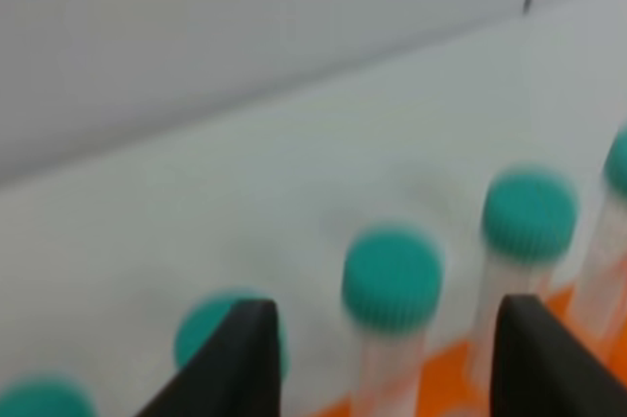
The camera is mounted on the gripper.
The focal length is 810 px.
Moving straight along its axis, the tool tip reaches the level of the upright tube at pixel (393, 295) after 35 millimeters.
